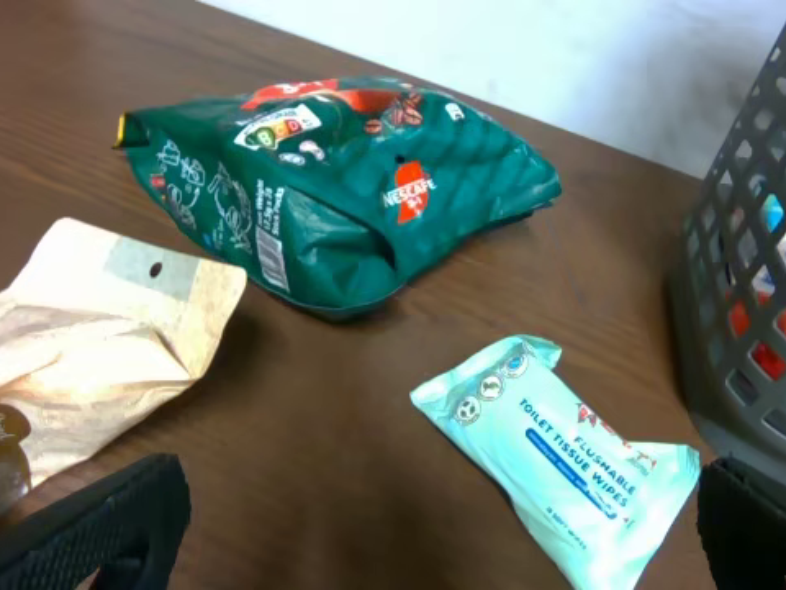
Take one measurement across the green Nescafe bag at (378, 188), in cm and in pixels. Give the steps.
Physical size ≈ 22.8 cm
Endpoints: (178, 225), (540, 159)
Size in the image = √((540 − 178)² + (225 − 159)²) = 368 px
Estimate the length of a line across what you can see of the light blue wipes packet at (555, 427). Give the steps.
Physical size ≈ 11.6 cm
Endpoints: (486, 347), (658, 545)
Size in the image = √((658 − 486)² + (545 − 347)²) = 262 px
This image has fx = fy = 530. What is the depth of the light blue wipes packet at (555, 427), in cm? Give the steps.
Distance from the camera = focal length × physical size ÷ size in the image = 530 × 11.6 ÷ 262 = 23.5 cm
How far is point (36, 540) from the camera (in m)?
0.063
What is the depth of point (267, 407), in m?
0.255
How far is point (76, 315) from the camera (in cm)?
23.7
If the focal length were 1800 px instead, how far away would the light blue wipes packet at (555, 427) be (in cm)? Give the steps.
Distance from the camera = focal length × physical size ÷ size in the image = 1800 × 11.6 ÷ 262 = 79.7 cm
